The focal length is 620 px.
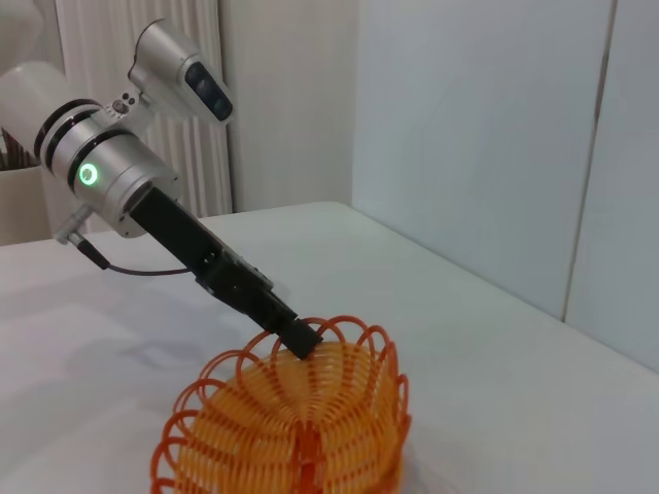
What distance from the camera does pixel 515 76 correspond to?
56.1cm

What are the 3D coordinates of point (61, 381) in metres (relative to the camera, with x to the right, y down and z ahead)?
(-0.195, 0.095, 0.449)

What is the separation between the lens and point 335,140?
117.7cm

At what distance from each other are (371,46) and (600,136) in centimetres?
35.1

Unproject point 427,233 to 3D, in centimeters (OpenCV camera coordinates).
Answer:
(10.5, -1.7, 70.4)

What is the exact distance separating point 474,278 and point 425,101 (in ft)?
0.658

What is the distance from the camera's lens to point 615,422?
406 millimetres

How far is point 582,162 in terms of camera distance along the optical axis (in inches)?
20.06

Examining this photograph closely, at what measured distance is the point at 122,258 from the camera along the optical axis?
26.46 inches

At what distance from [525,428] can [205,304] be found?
299 mm

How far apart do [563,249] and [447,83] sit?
8.48 inches

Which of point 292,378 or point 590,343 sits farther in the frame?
point 590,343

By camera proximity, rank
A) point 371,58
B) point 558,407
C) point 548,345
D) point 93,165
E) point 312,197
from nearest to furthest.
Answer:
point 93,165, point 558,407, point 548,345, point 371,58, point 312,197

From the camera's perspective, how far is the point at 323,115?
3.965 feet

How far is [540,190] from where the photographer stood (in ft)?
1.811

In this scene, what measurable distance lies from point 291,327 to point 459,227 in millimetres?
341

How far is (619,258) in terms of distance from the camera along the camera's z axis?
0.489 m

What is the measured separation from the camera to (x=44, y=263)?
25.99 inches

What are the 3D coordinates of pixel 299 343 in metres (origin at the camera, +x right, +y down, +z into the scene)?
(-0.021, 0.055, 0.359)

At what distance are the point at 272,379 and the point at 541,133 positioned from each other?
1.083 ft

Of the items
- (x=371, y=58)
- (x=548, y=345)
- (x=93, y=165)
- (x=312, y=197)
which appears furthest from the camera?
(x=312, y=197)

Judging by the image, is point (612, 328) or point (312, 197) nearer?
point (612, 328)
